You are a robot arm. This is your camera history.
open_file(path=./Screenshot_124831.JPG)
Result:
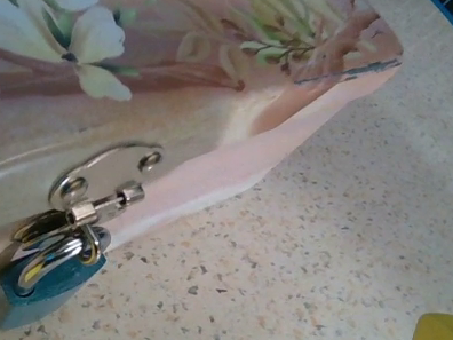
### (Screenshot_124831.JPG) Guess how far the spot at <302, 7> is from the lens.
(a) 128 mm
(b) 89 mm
a

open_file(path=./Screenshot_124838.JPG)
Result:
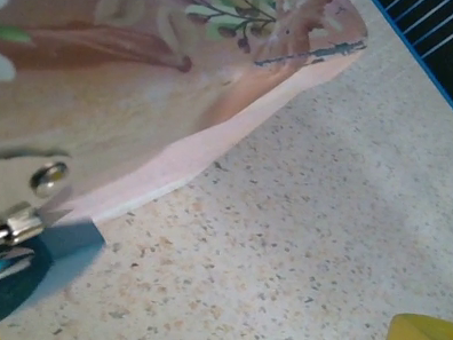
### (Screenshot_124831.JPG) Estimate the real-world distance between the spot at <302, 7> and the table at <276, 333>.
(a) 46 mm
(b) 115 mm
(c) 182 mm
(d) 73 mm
b

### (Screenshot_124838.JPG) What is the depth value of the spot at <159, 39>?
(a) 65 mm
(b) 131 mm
a

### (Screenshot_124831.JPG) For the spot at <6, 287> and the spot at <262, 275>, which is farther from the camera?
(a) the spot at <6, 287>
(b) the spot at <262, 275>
b

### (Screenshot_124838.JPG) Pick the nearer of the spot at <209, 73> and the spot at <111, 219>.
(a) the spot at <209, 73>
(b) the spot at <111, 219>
a

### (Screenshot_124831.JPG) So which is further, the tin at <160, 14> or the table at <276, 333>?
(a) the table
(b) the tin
a

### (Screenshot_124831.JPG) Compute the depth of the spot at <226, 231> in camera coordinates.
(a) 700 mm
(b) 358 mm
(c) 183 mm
c

